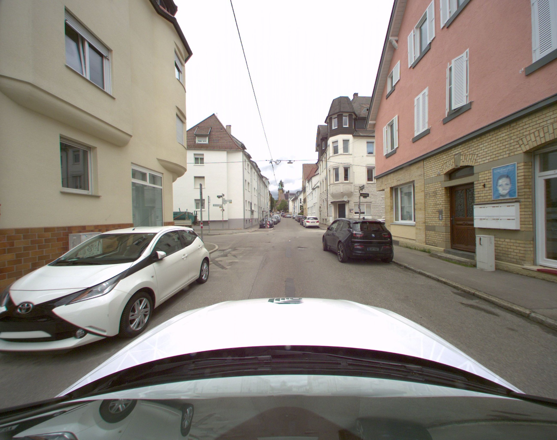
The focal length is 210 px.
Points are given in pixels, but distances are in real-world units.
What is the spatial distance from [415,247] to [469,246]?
2459 mm

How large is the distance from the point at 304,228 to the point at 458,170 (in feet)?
65.8

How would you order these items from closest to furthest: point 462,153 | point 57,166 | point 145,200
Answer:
point 57,166 → point 462,153 → point 145,200

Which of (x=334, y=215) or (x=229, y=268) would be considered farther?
(x=334, y=215)

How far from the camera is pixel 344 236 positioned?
7.14m

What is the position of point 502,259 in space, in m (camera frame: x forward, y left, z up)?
(5.57, -5.88, -1.08)

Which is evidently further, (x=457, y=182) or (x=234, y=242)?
(x=234, y=242)

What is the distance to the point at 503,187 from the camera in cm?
548

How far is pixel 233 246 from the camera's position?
12.1m

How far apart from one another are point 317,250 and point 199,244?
618 cm

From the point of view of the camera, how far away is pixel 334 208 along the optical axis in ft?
85.1

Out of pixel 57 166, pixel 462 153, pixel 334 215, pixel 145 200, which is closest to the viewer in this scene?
pixel 57 166

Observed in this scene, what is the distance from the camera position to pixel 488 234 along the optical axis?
19.5 ft

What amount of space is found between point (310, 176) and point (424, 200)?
150 feet

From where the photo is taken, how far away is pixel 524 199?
509cm

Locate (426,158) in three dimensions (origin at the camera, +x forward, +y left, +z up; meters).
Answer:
(8.45, -5.84, 2.42)

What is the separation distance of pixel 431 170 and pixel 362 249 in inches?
181

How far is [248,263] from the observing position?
727 cm

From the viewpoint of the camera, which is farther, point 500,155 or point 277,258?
point 277,258

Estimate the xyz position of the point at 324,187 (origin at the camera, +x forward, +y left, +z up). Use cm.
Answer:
(3243, -658, 488)

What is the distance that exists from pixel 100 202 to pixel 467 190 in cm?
1167

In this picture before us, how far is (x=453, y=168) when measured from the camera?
7.26 m

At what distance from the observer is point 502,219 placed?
5.46 metres
